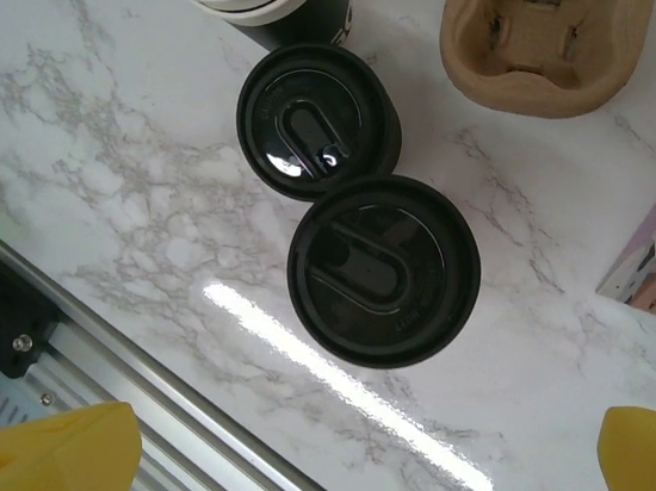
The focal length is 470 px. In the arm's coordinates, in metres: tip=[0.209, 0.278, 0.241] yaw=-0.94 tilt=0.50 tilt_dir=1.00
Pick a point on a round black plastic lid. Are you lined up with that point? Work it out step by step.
Round black plastic lid: pixel (382, 269)
Where the gripper would land: (419, 341)
Offset right in the picture ≈ -0.015 m
Offset up in the picture ≈ 0.030 m
Picture right, in the arm's axes = (cos(yaw), sin(yaw)) = (cos(-0.94), sin(-0.94)) = (0.590, -0.808)
Picture up, in the arm's axes = (-sin(yaw), cos(yaw)) = (0.808, 0.590)
Move = offset right × picture right + offset up × picture up = -0.015 × (0.590, -0.808) + 0.030 × (0.808, 0.590) = (0.015, 0.030) m
Target = tip + move = (0.209, 0.278) + (0.015, 0.030) = (0.224, 0.308) m
Length of the move = √(0.015² + 0.030²) = 0.034 m
Lined up (within 0.02 m)? 0.034 ≥ 0.02, so no
